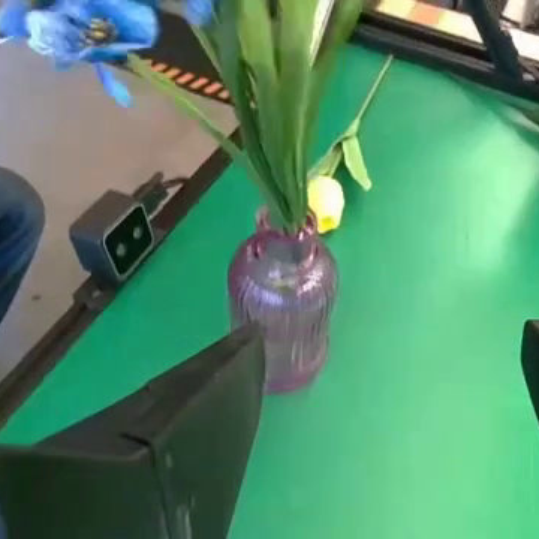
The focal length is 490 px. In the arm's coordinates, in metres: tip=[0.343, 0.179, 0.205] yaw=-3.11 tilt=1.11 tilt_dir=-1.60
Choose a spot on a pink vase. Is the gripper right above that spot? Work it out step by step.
Pink vase: pixel (285, 307)
Spot straight below the gripper: below the image
Offset right in the image: about -0.026 m
Offset up in the image: about 0.098 m
Image right, in the arm's axes = (cos(yaw), sin(yaw)) = (cos(-3.11), sin(-3.11)) = (-1.000, -0.032)
Image up, in the arm's axes = (-sin(yaw), cos(yaw)) = (0.032, -1.000)
Move = offset right * image right + offset up * image up = -0.026 * (-1.000, -0.032) + 0.098 * (0.032, -1.000) = (0.029, -0.097) m
Target = tip + move = (0.343, 0.179) + (0.029, -0.097) = (0.372, 0.082) m
Length of the move = sqrt(0.029^2 + (-0.097)^2) = 0.101 m
Lined up (within 0.02 m)? 0.101 >= 0.02, so no
